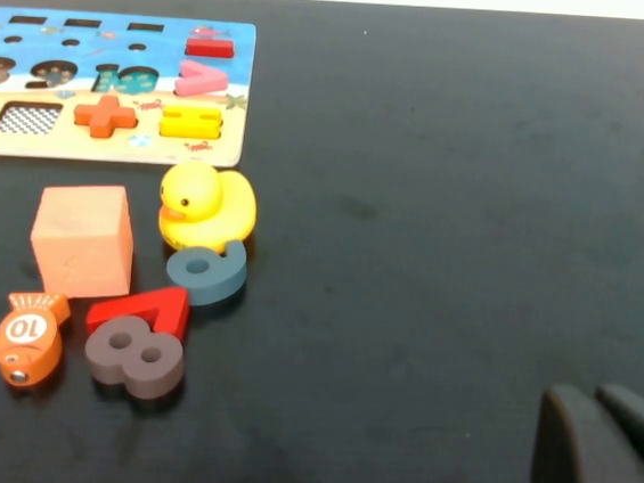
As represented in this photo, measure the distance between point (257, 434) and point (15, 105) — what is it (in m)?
0.283

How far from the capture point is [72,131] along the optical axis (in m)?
0.408

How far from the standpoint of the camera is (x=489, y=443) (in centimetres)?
26.4

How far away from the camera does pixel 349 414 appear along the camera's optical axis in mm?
268

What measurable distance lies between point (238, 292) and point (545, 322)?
0.460 ft

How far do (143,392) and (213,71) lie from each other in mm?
275

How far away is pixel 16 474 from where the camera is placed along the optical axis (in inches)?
9.33

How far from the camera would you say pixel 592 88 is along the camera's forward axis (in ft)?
1.671

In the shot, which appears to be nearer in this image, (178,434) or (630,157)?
(178,434)

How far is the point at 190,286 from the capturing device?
300 mm

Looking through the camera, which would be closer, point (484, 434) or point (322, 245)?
point (484, 434)

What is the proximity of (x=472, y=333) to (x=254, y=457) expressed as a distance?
0.114 meters

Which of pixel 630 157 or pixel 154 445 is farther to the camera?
pixel 630 157

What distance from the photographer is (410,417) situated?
0.884 feet

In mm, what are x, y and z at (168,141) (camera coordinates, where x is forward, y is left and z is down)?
(409, 92, -60)

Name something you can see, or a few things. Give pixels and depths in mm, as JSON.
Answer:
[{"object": "rubber duck", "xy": [208, 205], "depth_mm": 317}, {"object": "orange fish", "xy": [30, 337], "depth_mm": 271}, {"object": "salmon cube", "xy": [83, 240], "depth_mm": 288}]

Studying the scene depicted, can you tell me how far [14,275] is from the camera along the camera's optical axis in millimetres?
314

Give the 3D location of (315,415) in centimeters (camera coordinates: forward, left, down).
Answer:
(26.6, 0.3, 6.7)
